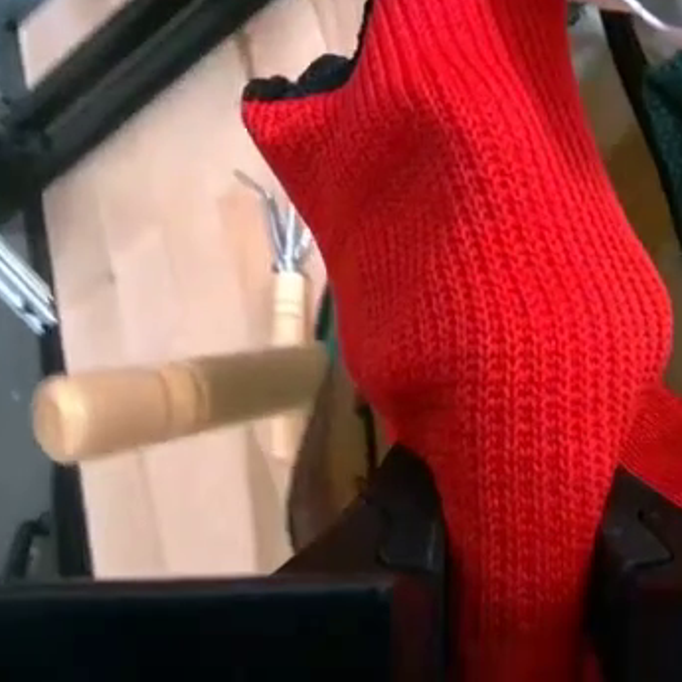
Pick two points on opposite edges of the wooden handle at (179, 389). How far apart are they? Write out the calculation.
Real size ≈ 1.4 cm
Endpoints: (176, 363), (186, 433)
Apparent size = √((186 − 176)² + (433 − 363)²) = 71 px
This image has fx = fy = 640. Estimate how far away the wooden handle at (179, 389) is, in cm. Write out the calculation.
Distance from the camera = focal length × real size / apparent size = 640 × 1.4 / 71 = 12.6 cm
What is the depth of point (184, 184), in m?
0.391
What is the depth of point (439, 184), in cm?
7.7
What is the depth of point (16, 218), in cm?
45.7
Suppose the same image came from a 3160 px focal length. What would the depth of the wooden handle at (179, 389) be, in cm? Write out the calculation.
Distance from the camera = focal length × real size / apparent size = 3160 × 1.4 / 71 = 62.3 cm
